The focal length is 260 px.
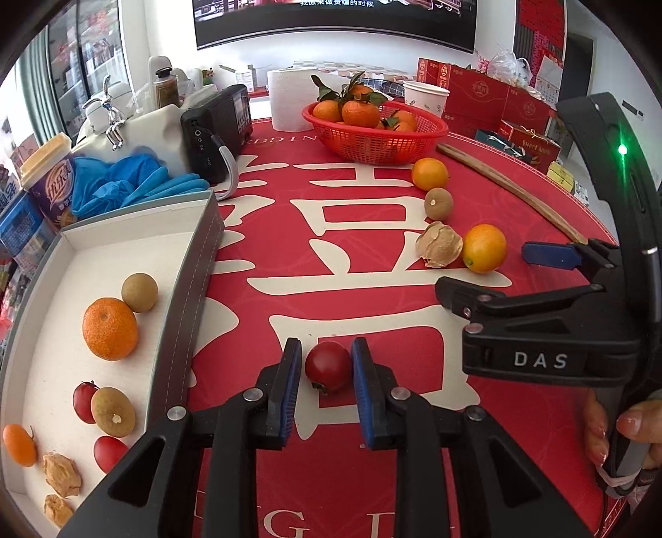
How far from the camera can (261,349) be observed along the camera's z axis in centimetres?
13.0

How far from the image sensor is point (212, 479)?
42 mm

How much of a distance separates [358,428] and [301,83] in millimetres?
380

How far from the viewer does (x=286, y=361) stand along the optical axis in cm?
9.8

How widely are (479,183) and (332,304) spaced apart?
0.237 m

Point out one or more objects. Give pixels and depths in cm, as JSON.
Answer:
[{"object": "white tray", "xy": [136, 248], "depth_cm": 17.4}, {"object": "small red fruit", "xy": [327, 366], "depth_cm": 10.8}, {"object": "basket", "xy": [374, 138], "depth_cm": 20.7}, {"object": "round bench", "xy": [331, 256], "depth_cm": 17.0}]

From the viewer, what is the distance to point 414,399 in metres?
0.073

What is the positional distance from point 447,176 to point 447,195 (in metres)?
0.039

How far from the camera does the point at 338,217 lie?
195 millimetres

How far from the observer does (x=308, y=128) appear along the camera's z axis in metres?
0.326

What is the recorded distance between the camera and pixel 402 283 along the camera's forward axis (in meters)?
0.155

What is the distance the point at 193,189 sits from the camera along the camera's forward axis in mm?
200

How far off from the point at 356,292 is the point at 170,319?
104 millimetres

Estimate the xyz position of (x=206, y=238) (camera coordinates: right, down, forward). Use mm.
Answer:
(-75, -28, 148)

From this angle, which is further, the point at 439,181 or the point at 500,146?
the point at 500,146

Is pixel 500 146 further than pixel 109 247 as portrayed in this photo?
Yes

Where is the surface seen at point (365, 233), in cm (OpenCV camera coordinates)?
(3.0, -3.6, 18.4)
